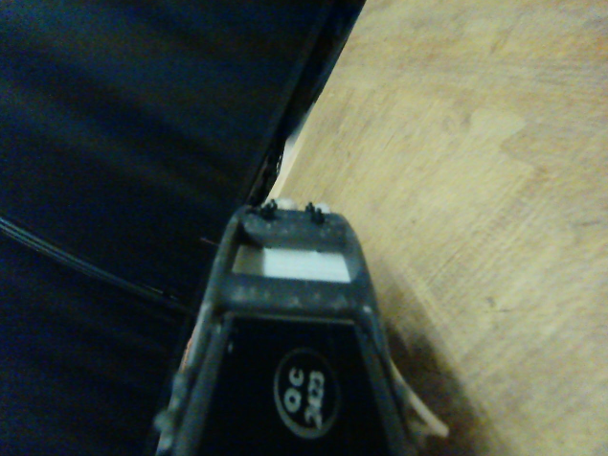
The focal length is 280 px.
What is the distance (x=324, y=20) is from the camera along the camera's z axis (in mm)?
480

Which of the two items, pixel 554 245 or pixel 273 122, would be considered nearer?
pixel 554 245

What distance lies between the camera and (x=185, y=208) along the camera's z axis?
541 millimetres

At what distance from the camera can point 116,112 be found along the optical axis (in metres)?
0.455

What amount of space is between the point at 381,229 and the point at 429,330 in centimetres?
8.3

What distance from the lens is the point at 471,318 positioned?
151 mm

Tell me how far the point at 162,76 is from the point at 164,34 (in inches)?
2.42

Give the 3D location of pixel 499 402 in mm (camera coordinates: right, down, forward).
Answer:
(79, 71, 130)

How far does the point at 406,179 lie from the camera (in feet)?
0.740

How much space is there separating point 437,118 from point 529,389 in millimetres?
172

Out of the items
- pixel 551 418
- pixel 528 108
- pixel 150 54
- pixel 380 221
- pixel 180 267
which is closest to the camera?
pixel 551 418

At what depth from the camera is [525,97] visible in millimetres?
165

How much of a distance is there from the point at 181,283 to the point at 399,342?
1.691 feet

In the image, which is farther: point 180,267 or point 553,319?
point 180,267

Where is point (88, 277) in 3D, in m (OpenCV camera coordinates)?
(-0.412, 0.095, 0.535)

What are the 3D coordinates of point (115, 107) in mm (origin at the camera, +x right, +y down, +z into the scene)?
(-314, -198, 452)

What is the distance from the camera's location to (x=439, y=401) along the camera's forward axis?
0.150m

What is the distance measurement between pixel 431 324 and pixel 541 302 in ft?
0.174

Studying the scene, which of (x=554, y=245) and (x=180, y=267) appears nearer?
(x=554, y=245)

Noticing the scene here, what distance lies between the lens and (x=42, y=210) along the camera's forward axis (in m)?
0.477

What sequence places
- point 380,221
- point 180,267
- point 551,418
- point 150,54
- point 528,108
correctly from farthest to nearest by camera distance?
point 180,267 > point 150,54 > point 380,221 > point 528,108 > point 551,418

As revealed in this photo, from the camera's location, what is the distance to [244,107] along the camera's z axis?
1.643 feet

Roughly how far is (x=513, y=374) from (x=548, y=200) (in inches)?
2.98
